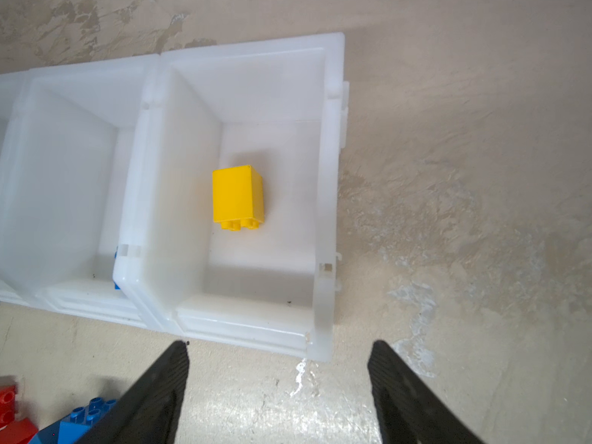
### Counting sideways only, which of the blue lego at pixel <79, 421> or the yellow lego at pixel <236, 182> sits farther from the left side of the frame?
The yellow lego.

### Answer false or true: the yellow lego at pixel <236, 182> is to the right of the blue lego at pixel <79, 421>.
True.

